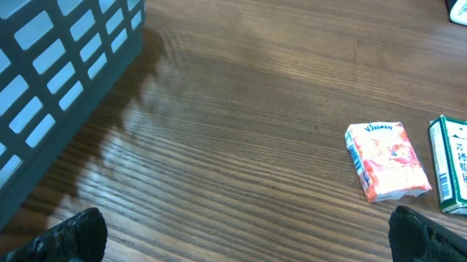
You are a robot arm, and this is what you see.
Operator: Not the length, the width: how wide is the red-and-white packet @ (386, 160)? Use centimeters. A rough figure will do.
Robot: Just about 5 cm.
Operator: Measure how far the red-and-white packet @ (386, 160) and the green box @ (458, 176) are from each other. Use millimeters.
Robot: ~69 mm
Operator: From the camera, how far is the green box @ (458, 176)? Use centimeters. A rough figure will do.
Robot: The depth is 25 cm.
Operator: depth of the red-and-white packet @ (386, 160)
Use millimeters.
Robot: 246 mm.
